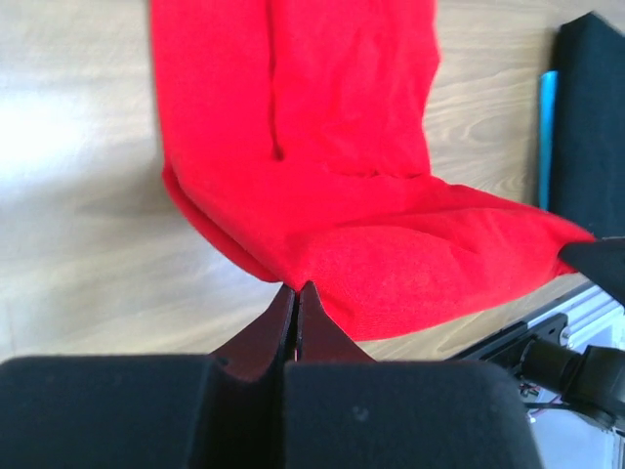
The red cloth at pixel column 331, row 175 and the spot at column 511, row 167: which one is nearer to the camera? The red cloth at pixel column 331, row 175.
closer one? the spot at column 342, row 49 / the spot at column 541, row 61 The spot at column 342, row 49.
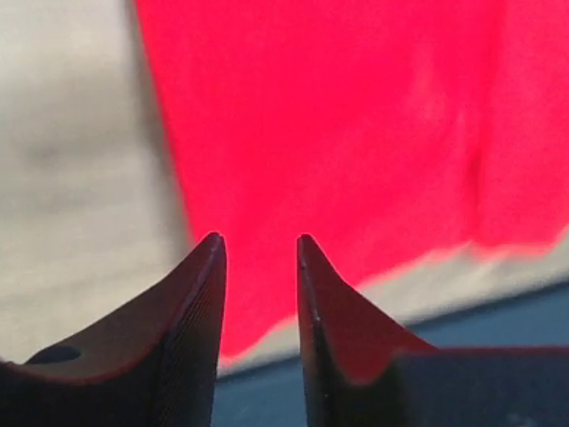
The red cloth at pixel column 395, row 37 and the spot at column 15, row 46: which one is nearer to the camera? The spot at column 15, row 46.
closer one? the spot at column 183, row 6 / the spot at column 91, row 310 The spot at column 183, row 6.
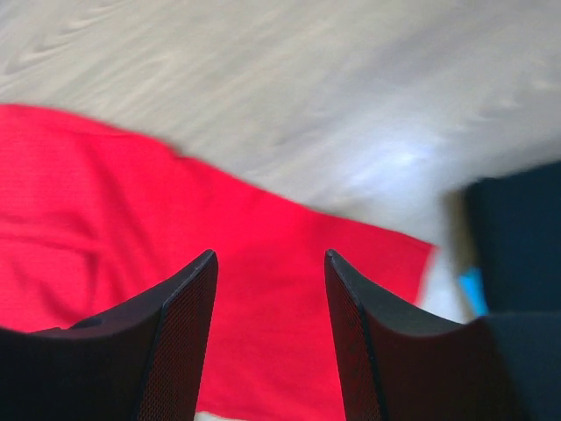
The spot at column 482, row 232 and the spot at column 412, row 239: which one is nearer to the camera? The spot at column 482, row 232.
closer one? the sleeve at pixel column 131, row 219 / the spot at column 462, row 57 The spot at column 462, row 57.
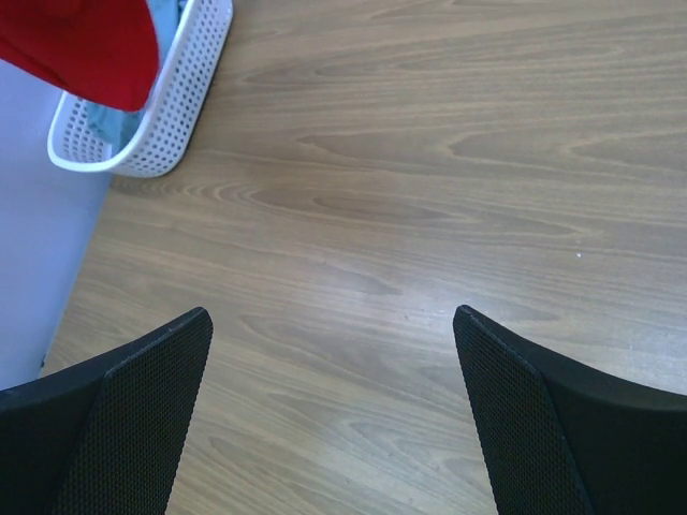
The spot at column 183, row 326 and the white lattice basket at pixel column 177, row 101: which one is nearer to the camera? The spot at column 183, row 326.
closer one? the spot at column 495, row 82 / the spot at column 217, row 294 The spot at column 495, row 82.
